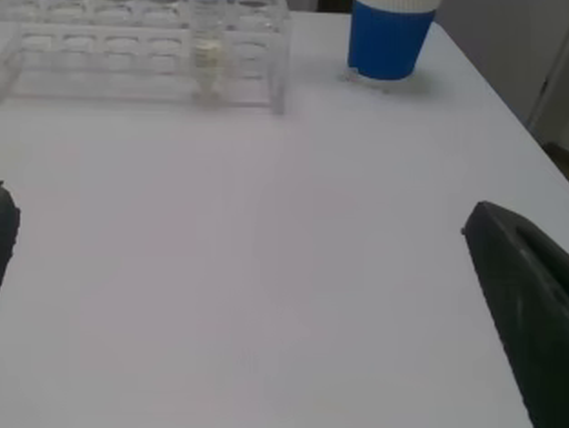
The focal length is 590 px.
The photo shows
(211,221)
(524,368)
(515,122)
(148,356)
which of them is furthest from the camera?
(515,122)

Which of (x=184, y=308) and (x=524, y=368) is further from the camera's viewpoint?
(x=184, y=308)

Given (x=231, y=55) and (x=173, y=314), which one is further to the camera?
(x=231, y=55)

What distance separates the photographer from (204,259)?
339mm

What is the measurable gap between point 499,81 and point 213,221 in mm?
1509

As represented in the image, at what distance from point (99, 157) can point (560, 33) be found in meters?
1.468

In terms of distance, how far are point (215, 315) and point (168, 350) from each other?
34mm

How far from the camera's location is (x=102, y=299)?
0.303 metres

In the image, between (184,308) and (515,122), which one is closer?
(184,308)

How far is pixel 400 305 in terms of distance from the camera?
331mm

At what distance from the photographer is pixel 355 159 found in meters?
0.446

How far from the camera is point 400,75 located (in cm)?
54.9

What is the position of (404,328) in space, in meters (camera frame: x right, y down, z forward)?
(0.061, 0.060, 0.317)

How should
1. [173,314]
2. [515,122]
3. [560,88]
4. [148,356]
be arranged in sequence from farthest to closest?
[560,88]
[515,122]
[173,314]
[148,356]

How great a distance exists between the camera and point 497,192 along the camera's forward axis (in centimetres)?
43.4

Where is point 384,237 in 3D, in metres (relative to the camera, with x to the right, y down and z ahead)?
(0.060, 0.015, 0.377)

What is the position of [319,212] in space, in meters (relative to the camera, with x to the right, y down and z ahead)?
(0.021, -0.001, 0.389)

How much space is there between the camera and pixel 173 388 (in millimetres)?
265

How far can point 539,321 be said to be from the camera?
0.100 m

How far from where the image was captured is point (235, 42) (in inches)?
18.69

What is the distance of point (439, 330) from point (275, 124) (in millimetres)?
222

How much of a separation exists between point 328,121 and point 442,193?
114 mm

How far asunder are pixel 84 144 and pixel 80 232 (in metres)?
0.101
